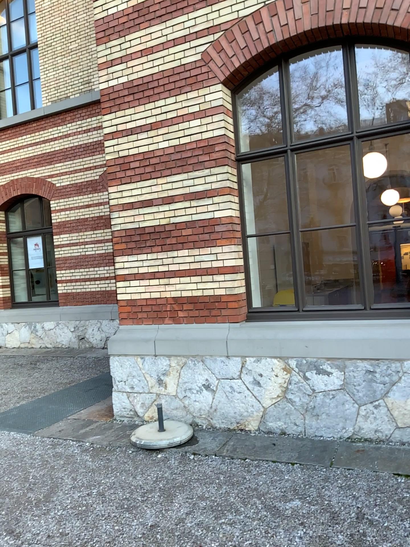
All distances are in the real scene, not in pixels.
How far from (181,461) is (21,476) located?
4.30ft

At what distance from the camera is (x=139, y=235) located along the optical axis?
16.1 ft

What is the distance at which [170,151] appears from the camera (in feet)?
15.4

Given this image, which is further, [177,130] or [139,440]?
[177,130]

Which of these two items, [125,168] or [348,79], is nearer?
[348,79]

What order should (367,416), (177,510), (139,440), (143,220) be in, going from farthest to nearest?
(143,220) > (139,440) > (367,416) > (177,510)

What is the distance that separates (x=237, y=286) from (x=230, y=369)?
82 centimetres

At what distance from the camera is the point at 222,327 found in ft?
14.7

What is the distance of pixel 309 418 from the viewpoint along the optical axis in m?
4.06

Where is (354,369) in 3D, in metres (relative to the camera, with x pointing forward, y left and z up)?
(3.89, -1.30, -0.88)

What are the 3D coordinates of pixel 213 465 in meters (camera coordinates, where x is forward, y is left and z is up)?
(3.59, -0.08, -1.58)

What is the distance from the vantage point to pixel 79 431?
4609 millimetres

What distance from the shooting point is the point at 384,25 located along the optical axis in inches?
148

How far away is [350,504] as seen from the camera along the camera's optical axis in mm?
2863

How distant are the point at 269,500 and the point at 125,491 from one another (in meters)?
1.05

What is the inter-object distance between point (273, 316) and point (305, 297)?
1.49 feet

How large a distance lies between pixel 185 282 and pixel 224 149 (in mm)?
1388

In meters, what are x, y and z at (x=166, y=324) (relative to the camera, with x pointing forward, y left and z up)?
(4.79, 0.40, -0.61)

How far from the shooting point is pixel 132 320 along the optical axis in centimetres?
499

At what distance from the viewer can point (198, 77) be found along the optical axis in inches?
178

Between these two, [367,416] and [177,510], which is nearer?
[177,510]

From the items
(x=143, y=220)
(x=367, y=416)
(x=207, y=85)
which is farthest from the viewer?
(x=143, y=220)

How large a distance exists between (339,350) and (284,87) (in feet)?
8.38
